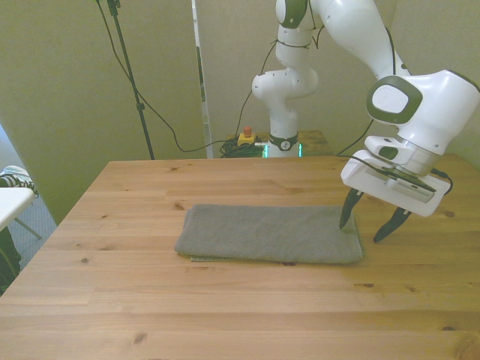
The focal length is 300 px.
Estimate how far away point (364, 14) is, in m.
0.624
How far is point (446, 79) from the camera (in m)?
0.499
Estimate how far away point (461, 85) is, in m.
0.486
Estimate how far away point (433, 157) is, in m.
0.528
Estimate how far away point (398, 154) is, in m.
0.540
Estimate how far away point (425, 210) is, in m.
0.591
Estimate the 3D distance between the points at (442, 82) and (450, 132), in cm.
8.6
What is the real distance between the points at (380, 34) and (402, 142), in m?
0.271
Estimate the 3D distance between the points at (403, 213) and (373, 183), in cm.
9.8
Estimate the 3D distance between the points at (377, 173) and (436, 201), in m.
0.129
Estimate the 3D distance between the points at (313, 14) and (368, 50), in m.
0.182
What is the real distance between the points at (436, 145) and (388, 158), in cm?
7.9
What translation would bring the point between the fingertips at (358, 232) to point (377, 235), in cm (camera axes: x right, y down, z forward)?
4.1, 0.6, -0.1
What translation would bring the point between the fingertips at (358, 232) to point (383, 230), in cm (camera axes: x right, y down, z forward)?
4.6, -0.6, -1.6
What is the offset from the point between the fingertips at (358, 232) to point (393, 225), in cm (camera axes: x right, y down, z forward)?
6.1, -1.9, -2.8
